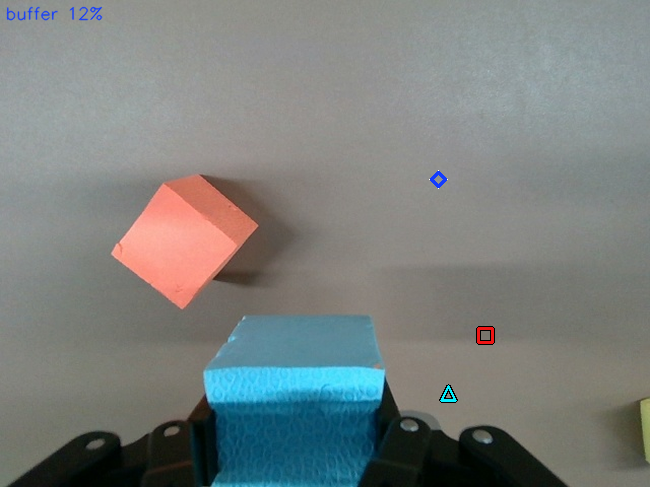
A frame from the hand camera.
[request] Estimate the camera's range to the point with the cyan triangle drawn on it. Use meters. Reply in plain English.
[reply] It's roughly 0.330 m from the lens.
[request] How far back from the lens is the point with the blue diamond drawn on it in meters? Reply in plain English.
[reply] 0.283 m.
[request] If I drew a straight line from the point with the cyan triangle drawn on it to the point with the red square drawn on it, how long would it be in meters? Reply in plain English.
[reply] About 0.061 m apart.
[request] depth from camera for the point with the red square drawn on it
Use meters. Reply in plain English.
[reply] Somewhere near 0.313 m.
